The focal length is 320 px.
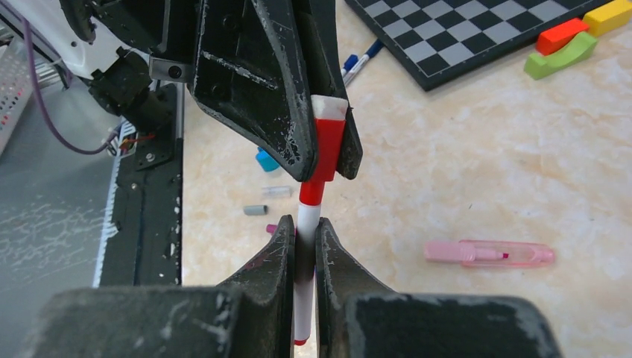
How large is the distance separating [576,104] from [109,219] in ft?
2.161

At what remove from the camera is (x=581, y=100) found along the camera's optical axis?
0.389 meters

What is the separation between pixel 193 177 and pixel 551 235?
0.465 m

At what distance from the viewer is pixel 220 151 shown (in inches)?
19.98

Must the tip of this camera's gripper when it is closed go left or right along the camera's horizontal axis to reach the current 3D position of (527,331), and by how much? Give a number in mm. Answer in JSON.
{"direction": "right", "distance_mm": 25}

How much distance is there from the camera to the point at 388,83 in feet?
1.596

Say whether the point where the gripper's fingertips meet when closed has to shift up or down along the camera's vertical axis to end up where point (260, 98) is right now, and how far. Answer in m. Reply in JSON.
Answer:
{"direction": "up", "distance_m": 0.053}

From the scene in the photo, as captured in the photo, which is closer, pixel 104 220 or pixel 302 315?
pixel 302 315

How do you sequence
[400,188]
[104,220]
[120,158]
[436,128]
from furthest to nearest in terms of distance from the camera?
[120,158]
[104,220]
[436,128]
[400,188]

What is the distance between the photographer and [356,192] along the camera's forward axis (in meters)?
0.406

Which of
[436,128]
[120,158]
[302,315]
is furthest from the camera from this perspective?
[120,158]

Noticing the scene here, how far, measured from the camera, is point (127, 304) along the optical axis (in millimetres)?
33

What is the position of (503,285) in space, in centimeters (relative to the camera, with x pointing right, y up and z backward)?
(18.3, -10.1, -31.2)

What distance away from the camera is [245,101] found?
13.5 cm

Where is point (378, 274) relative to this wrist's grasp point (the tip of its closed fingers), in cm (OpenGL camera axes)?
(7.1, -8.1, -20.0)

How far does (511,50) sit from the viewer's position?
17.61 inches

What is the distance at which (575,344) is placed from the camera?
10.81 inches

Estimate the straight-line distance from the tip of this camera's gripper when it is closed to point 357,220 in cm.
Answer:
24.5

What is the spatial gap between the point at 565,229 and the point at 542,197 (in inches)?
1.54

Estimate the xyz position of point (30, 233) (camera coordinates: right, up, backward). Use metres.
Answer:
(-0.462, -0.084, -0.516)

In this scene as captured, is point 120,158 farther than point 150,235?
Yes

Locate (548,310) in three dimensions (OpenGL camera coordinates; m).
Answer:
(0.213, -0.118, -0.291)

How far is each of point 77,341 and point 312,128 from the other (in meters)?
0.085

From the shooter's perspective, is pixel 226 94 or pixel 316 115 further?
pixel 226 94

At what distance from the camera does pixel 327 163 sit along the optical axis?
11.5 centimetres

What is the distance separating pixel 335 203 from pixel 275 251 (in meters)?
0.307
